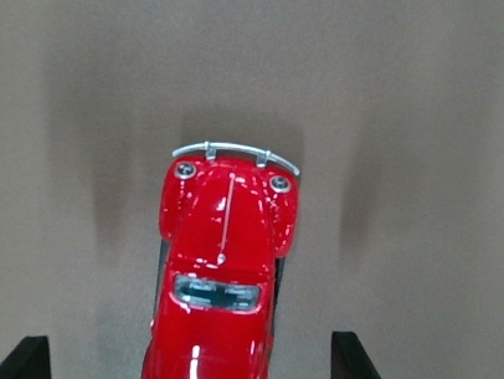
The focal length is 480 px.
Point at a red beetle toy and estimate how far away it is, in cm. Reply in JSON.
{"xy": [216, 295], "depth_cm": 13.7}
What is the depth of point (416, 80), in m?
0.16
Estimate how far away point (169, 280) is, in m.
0.14
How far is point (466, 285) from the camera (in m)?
0.17
